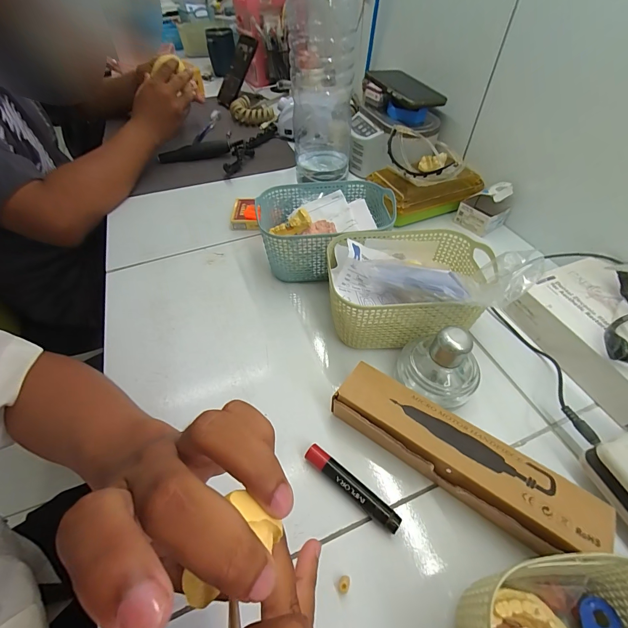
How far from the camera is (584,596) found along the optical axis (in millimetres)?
216

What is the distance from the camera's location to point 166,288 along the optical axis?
44.1 centimetres

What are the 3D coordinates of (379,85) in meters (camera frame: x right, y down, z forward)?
(0.114, -0.399, 0.556)

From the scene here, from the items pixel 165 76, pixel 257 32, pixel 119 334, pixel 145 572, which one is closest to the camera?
pixel 145 572

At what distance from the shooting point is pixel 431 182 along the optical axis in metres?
0.495

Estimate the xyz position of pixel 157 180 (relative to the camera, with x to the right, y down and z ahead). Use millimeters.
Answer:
(-298, -254, 607)

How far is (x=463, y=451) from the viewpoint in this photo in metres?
0.256

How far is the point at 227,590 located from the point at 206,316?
337 millimetres

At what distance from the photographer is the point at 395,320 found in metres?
0.315

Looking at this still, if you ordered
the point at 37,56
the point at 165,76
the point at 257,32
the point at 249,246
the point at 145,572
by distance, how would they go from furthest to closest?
the point at 37,56 → the point at 257,32 → the point at 165,76 → the point at 249,246 → the point at 145,572

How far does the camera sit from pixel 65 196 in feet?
1.662

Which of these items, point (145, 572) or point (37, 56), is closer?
point (145, 572)

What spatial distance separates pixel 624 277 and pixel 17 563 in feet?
2.145

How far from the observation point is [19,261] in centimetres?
64.1

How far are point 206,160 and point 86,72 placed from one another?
2.517 feet

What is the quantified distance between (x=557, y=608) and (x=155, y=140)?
0.827m

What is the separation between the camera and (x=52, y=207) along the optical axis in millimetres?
499

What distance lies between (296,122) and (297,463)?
662mm

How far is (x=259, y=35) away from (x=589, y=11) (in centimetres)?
77.8

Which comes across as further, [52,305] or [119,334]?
[52,305]

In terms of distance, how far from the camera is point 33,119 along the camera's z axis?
0.713 m

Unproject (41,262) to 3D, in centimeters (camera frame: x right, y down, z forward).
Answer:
(-55.4, -10.6, 64.9)
